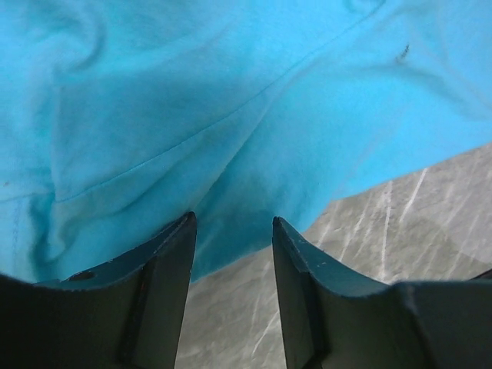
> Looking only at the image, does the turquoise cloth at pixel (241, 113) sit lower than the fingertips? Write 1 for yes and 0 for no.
0
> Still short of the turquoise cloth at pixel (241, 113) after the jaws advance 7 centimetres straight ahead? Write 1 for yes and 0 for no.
0
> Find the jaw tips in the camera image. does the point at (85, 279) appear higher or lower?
lower
